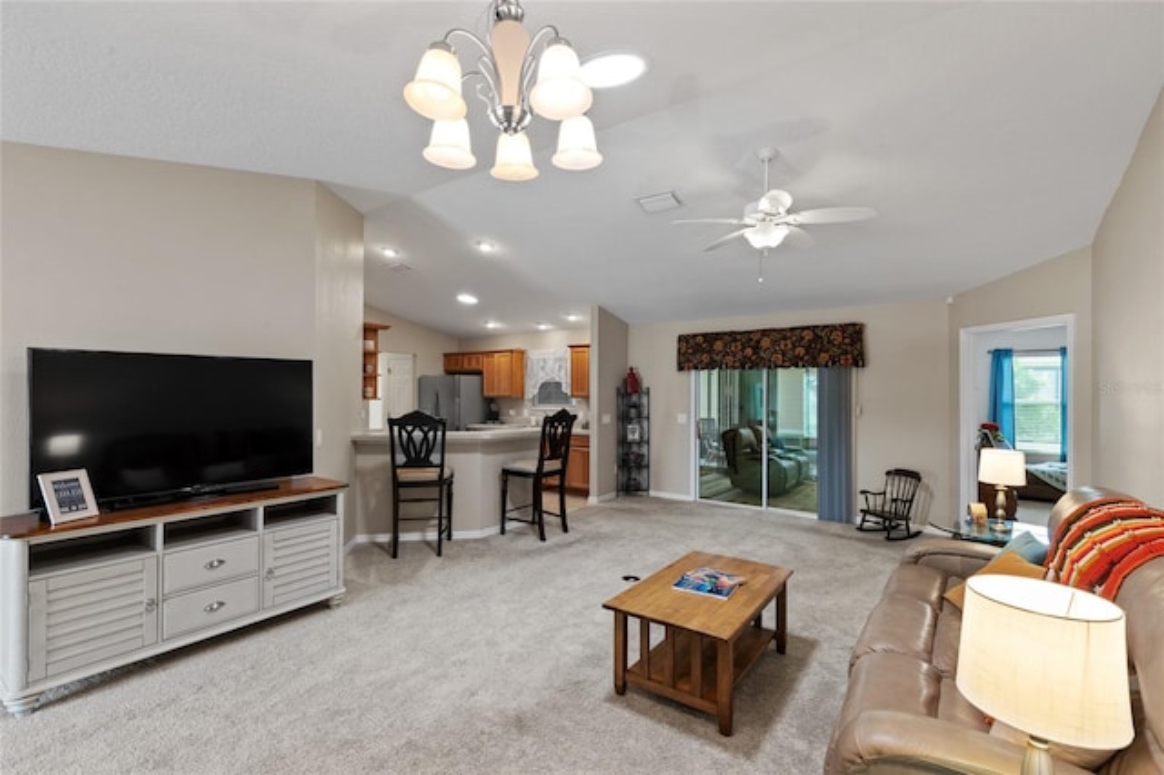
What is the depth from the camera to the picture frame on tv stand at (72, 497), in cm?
238.3
